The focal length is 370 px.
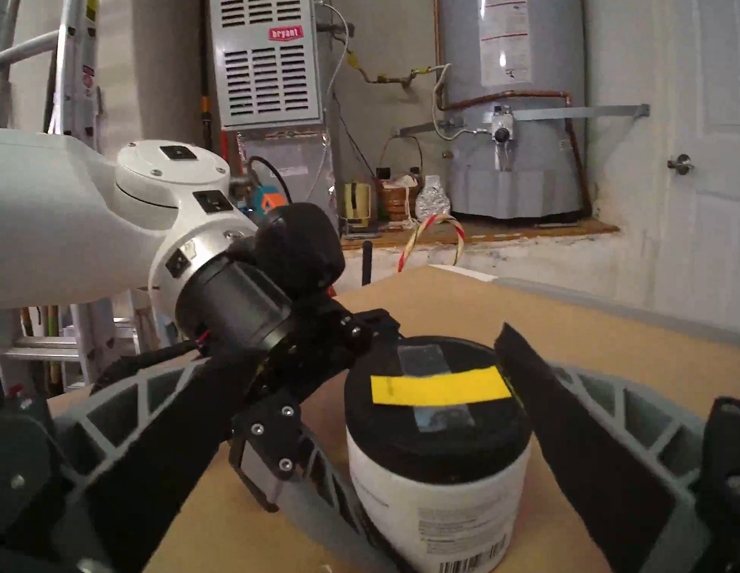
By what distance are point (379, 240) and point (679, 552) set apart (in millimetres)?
1370

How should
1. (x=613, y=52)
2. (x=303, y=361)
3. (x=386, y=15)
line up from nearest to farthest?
(x=303, y=361)
(x=613, y=52)
(x=386, y=15)

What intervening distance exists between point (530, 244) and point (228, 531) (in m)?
1.398

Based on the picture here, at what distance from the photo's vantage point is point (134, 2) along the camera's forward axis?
104.3 centimetres

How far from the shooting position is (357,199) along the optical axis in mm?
1513

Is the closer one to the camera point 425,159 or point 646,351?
point 646,351

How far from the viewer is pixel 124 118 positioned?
1.169 m

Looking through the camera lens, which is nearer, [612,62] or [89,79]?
[89,79]

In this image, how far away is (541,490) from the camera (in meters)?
0.181

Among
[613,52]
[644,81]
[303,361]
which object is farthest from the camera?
[613,52]

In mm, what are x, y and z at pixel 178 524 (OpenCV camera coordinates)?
(-95, 119, 170)

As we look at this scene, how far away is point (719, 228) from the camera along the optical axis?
0.937 m

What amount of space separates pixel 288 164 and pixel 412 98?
0.835 m

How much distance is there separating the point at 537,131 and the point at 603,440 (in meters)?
1.519

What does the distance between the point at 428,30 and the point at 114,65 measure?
143.0cm

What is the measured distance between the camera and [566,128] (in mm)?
1329

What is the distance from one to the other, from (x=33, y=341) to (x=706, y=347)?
168.5 centimetres

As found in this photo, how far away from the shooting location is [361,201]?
4.991 feet

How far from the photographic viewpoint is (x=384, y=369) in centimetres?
14.5

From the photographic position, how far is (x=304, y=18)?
1097 mm

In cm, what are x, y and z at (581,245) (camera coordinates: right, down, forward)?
(82.3, -15.1, 137.1)

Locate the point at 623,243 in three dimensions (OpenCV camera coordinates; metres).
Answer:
(1.019, -0.162, 1.379)

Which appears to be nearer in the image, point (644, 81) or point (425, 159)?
point (644, 81)
